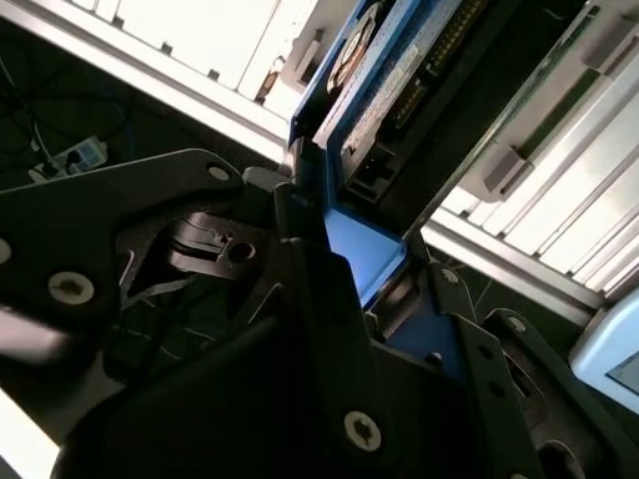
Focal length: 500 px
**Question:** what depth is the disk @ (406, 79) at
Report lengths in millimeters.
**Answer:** 126

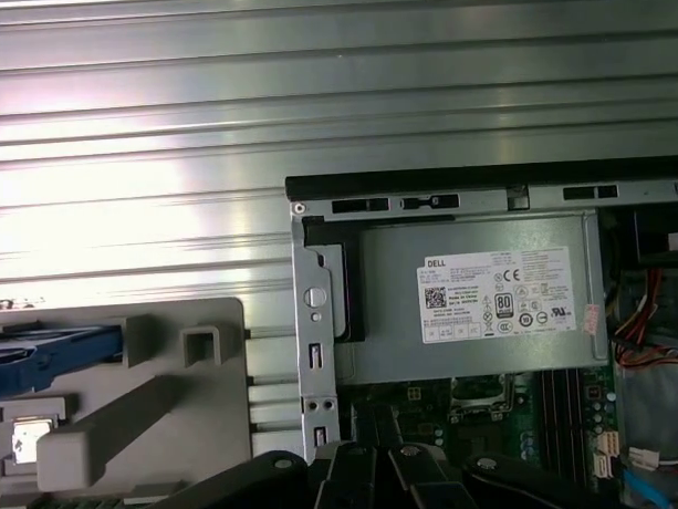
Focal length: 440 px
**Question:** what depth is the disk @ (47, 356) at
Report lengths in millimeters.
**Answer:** 244

